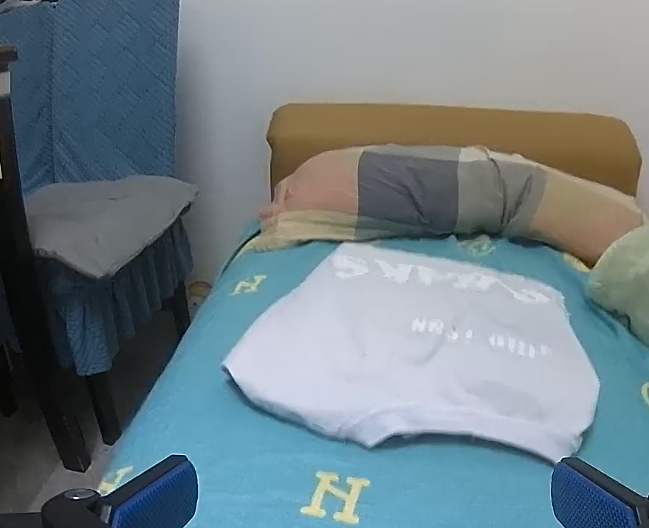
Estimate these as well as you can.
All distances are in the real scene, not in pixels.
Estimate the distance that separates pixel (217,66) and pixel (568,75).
Around 84.3 centimeters.
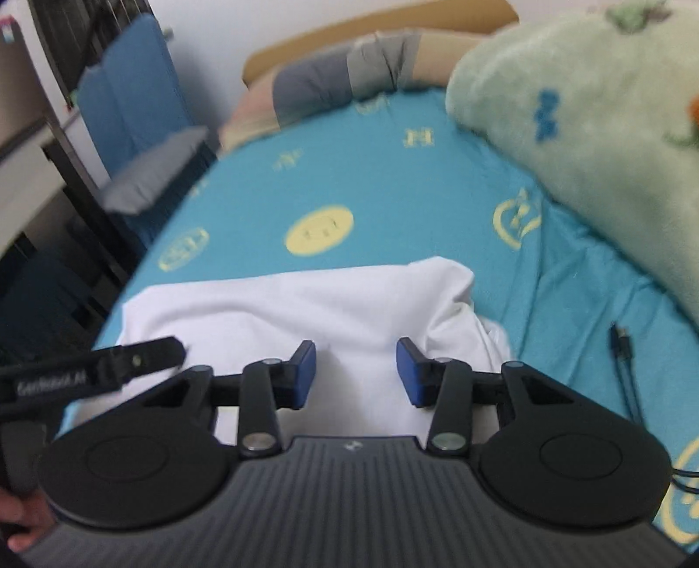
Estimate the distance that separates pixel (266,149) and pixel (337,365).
Around 50.3 centimeters.
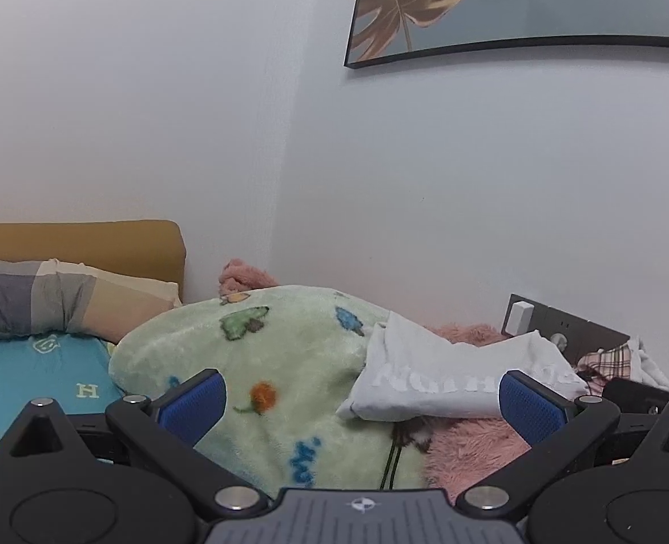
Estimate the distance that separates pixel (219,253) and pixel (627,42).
Around 138.7 centimeters.
